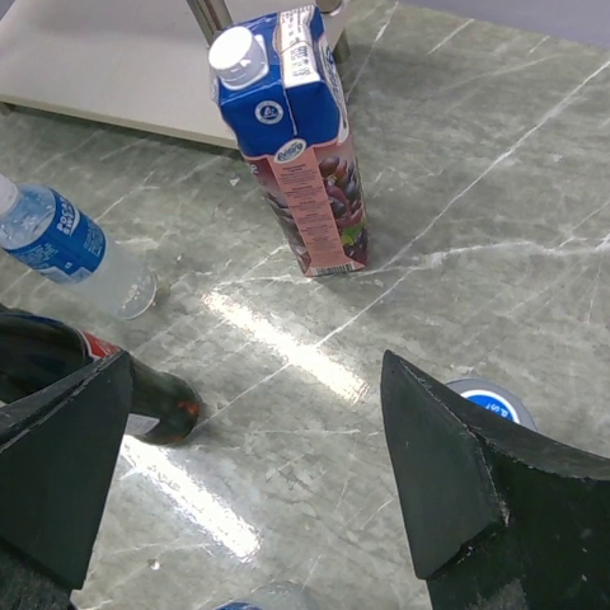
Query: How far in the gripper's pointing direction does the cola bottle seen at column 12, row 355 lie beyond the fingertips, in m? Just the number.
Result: 0.071
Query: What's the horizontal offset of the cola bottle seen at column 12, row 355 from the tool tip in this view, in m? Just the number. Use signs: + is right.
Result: -0.139
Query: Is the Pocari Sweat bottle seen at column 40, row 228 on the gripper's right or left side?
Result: left
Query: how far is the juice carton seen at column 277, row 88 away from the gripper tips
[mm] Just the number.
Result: 187
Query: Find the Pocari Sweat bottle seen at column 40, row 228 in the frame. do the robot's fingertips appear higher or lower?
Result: lower
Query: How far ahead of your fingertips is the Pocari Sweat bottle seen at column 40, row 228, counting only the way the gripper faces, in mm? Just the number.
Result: 205
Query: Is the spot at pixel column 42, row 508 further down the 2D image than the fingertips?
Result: yes
